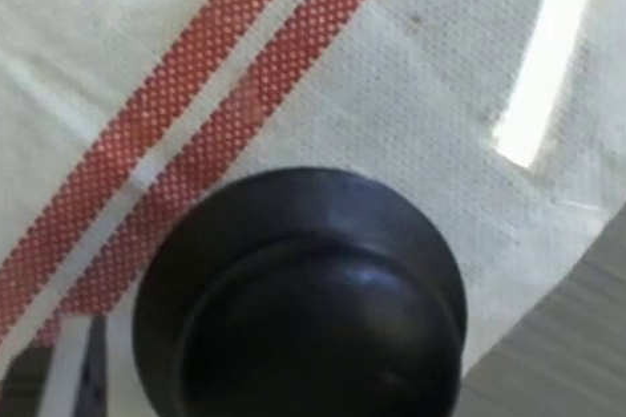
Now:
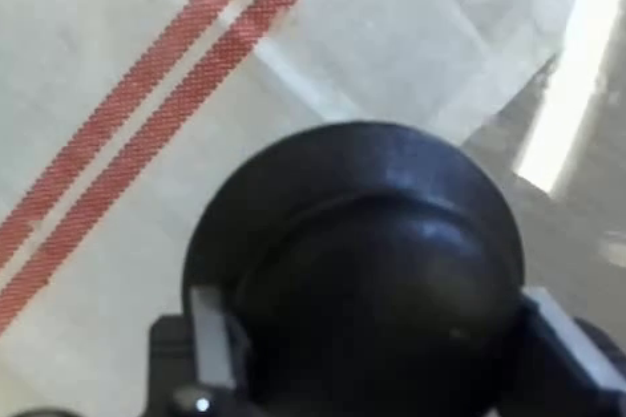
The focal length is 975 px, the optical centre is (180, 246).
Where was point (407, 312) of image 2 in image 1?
moved
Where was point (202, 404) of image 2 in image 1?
on the gripper
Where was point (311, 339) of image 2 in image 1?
moved
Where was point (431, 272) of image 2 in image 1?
moved
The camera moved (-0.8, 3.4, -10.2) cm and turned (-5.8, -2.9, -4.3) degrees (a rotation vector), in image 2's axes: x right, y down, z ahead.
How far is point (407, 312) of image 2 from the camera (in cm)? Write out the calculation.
Match in image 1: it moved, so can't triangulate
Estimated depth ~ 15.2 cm
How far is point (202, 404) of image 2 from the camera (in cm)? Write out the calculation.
Match in image 1: it moves with the camera, so can't triangulate
Estimated depth ~ 12.6 cm
